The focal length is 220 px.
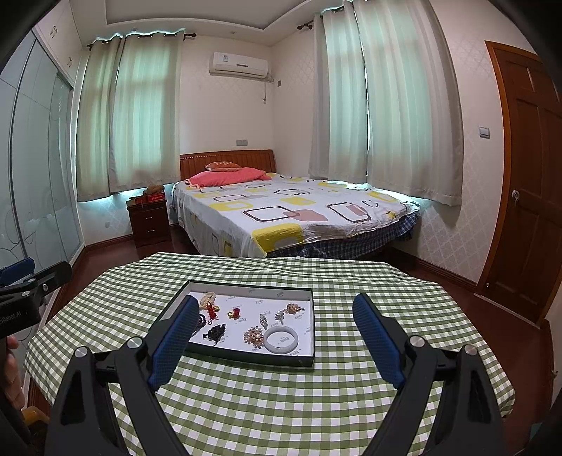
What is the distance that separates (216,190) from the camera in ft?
6.286

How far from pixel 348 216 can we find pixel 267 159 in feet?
7.329

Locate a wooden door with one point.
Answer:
[527,196]

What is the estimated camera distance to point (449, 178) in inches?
44.22

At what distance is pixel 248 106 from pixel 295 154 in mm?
1026

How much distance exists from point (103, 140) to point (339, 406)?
2816 millimetres

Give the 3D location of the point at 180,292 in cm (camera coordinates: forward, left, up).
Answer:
(50.5, 24.2, -13.0)

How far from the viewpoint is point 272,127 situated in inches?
115.43

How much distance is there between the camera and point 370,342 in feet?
0.287

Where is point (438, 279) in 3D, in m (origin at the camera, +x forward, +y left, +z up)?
(1.370, -1.353, -0.312)

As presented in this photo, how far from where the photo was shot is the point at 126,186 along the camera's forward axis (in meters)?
2.014

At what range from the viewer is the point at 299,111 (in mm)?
2397

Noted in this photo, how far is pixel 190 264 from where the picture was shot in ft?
2.292

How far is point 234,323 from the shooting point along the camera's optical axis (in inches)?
17.66

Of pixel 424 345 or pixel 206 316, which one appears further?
pixel 206 316

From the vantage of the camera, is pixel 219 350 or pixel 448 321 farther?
pixel 448 321

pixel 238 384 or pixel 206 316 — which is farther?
pixel 206 316

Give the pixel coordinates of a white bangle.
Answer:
(281, 339)

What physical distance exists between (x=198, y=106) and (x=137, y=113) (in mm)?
823
